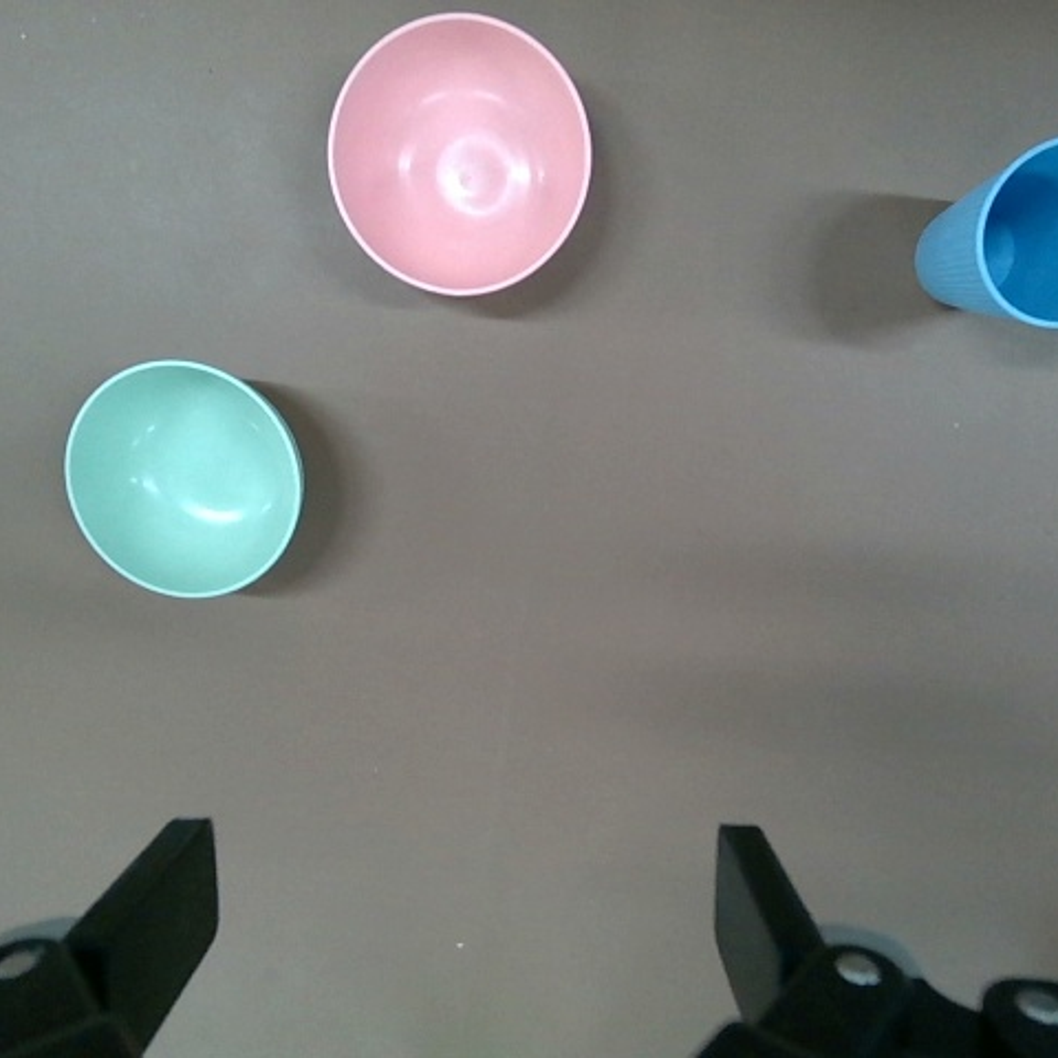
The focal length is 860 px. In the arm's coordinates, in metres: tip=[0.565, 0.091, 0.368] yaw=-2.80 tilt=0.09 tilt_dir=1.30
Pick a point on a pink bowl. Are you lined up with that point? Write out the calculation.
Pink bowl: at (459, 131)
Where the gripper would land: (538, 514)
Offset right in the image ≈ -0.040 m
Offset up in the image ≈ 0.218 m
Image right, in the arm's axes = (cos(yaw), sin(yaw)) = (cos(-2.80), sin(-2.80)) = (-0.942, -0.335)
Image up, in the arm's axes = (-sin(yaw), cos(yaw)) = (0.335, -0.942)
Move = offset right · image right + offset up · image up = -0.040 · (-0.942, -0.335) + 0.218 · (0.335, -0.942) = (0.111, -0.192) m
Target = tip + move = (0.565, 0.091) + (0.111, -0.192) = (0.676, -0.101) m
Distance to move = √(0.111² + (-0.192)²) = 0.222 m
Lined up (within 0.02 m)? 0.222 ≥ 0.02, so no
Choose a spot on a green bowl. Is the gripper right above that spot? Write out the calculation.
Green bowl: at (184, 472)
Where the gripper would land: (538, 514)
Offset right in the image ≈ -0.218 m
Offset up in the image ≈ 0.029 m
Image right, in the arm's axes = (cos(yaw), sin(yaw)) = (cos(-2.80), sin(-2.80)) = (-0.942, -0.335)
Image up, in the arm's axes = (-sin(yaw), cos(yaw)) = (0.335, -0.942)
Move = offset right · image right + offset up · image up = -0.218 · (-0.942, -0.335) + 0.029 · (0.335, -0.942) = (0.215, 0.046) m
Target = tip + move = (0.565, 0.091) + (0.215, 0.046) = (0.780, 0.137) m
Distance to move = √(0.215² + 0.046²) = 0.220 m
Lined up (within 0.02 m)? 0.220 ≥ 0.02, so no
